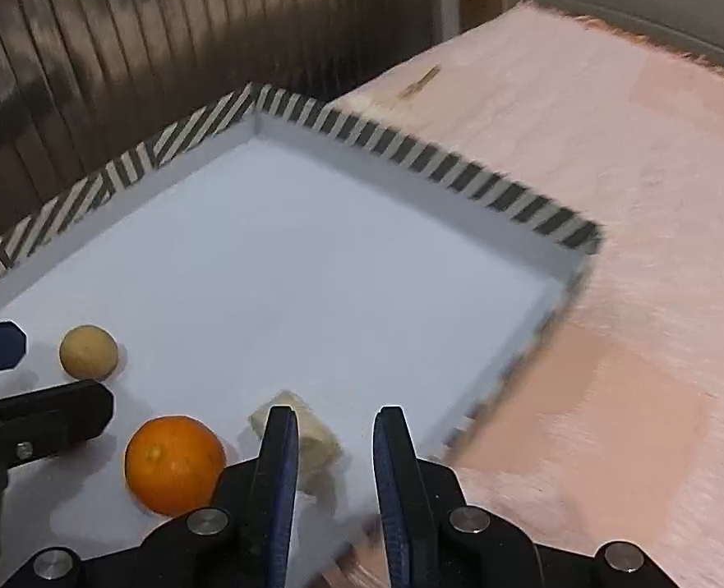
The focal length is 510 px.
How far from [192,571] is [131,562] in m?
0.01

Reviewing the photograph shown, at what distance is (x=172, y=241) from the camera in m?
0.25

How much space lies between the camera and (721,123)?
325mm

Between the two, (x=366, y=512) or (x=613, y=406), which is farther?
(x=613, y=406)

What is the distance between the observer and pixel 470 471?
0.16 meters

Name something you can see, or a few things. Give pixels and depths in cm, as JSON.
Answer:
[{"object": "pink cloth", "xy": [693, 206], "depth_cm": 25.4}, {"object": "pale chunk", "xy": [315, 448], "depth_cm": 14.4}]

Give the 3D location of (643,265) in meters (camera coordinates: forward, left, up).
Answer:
(0.224, -0.141, 0.014)

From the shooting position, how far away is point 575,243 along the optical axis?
20.0cm

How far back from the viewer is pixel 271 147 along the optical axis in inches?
11.88

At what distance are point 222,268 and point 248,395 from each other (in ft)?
0.24

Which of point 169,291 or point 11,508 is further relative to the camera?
point 169,291

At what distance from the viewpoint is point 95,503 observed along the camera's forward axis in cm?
15.8

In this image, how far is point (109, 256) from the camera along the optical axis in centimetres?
24.8

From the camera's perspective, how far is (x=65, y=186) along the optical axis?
1.149 feet

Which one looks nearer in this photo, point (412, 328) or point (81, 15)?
point (412, 328)

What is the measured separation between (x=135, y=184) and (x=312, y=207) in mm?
104

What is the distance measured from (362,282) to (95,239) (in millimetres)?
156

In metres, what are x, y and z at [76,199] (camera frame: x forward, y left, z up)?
(0.235, 0.151, 0.051)
